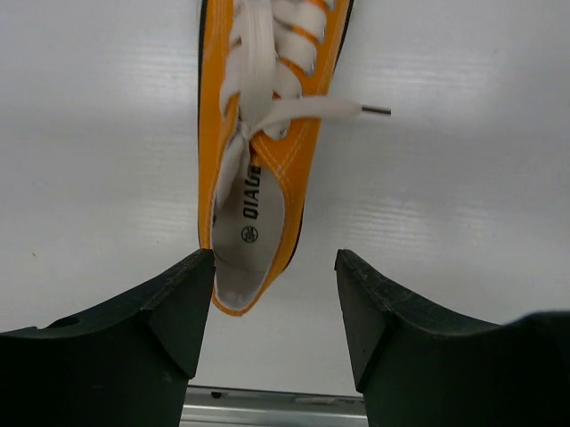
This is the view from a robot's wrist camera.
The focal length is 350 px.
Input: Tool tip moves 3 centimetres along its heading. Still short of the orange sneaker afterwards? Yes or no?
Output: yes
